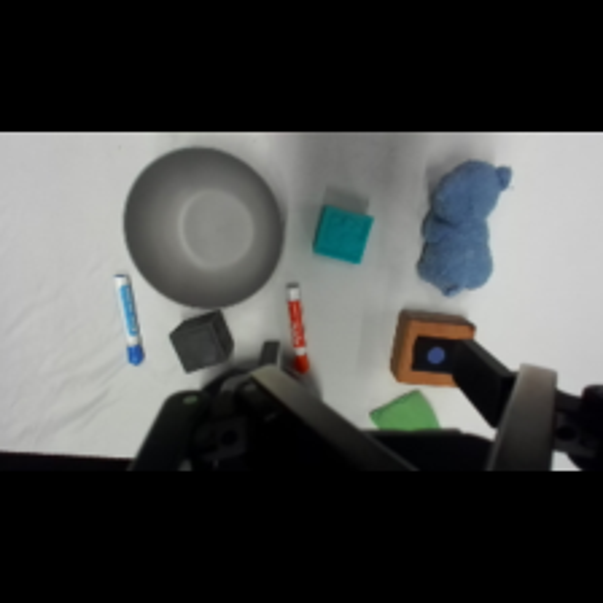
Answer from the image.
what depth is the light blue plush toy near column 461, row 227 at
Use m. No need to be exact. 0.37
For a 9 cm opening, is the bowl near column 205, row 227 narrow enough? no
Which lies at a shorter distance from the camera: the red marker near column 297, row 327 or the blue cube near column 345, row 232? blue cube
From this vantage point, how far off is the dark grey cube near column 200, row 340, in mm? 397
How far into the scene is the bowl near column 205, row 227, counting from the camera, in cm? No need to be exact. 41
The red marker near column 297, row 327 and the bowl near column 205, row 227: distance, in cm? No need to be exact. 17
